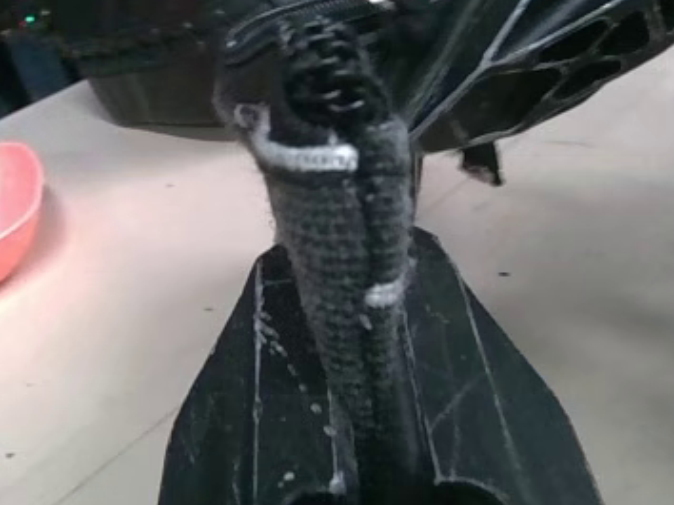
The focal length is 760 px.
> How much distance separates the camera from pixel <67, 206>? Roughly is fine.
Roughly 394 mm.
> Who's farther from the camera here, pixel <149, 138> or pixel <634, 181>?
Pixel <149, 138> is deeper.
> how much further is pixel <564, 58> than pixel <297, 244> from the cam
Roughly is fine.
42 mm behind.
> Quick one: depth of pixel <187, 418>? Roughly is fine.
Somewhere near 67 mm.
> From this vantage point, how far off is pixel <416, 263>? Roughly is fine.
The depth is 77 mm.
